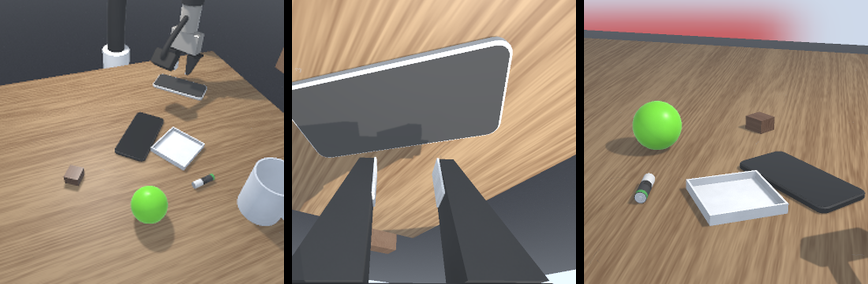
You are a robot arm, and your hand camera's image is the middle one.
Judging by eye, the point at [438, 203] is 11 cm from the camera.
Judging by eye, the point at [559, 211] is 203 cm from the camera.
Judging by eye, the point at [377, 37] is 11 cm from the camera.
Judging by eye, the phone at [403, 99] is 13 cm from the camera.
Judging by eye, the point at [487, 80] is 13 cm from the camera.
Judging by eye, the point at [451, 43] is 12 cm from the camera.
Comparing how far the point at [548, 132] and the point at [575, 180] are from the camera, the nearer is the point at [548, 132].
